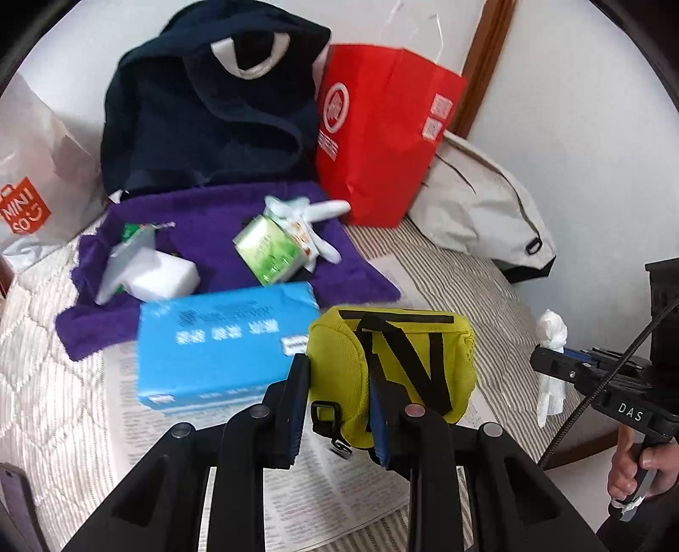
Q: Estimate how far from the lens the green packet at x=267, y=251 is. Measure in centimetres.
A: Close to 27.3 centimetres.
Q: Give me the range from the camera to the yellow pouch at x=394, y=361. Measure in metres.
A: It's roughly 0.128 metres from the lens.
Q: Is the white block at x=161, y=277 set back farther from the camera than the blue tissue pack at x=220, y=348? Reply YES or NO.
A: YES
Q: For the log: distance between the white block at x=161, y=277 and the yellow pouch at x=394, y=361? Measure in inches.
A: Straight line: 9.0 inches.
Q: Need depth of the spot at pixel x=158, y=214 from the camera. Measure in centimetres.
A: 30.4 centimetres or so.
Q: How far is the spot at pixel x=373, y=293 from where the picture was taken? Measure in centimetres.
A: About 30.1 centimetres.
